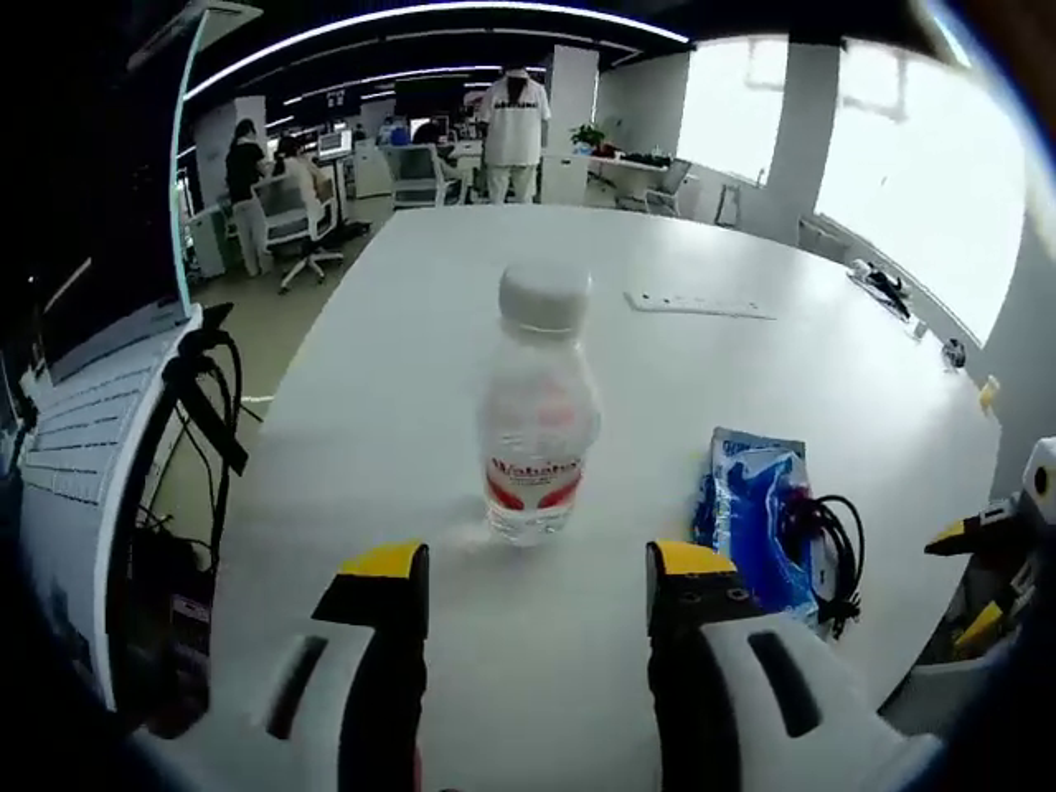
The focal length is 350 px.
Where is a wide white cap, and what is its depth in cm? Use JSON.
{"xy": [540, 296], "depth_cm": 10.5}
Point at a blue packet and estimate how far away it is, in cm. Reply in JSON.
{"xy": [756, 474], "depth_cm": 22.5}
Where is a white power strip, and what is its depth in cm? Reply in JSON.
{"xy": [644, 301], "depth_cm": 48.2}
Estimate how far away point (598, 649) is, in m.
0.168
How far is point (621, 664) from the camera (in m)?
0.161
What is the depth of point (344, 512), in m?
0.222
